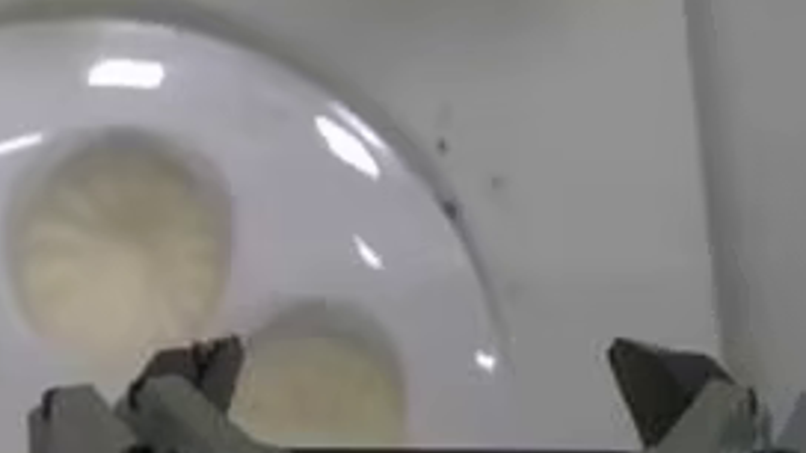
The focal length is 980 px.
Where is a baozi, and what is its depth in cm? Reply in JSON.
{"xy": [122, 238], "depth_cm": 37.6}
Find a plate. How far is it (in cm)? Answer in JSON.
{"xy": [404, 220], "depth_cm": 41.5}
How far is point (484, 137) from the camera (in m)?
0.447
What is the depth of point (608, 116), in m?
0.475
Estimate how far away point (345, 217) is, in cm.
40.8
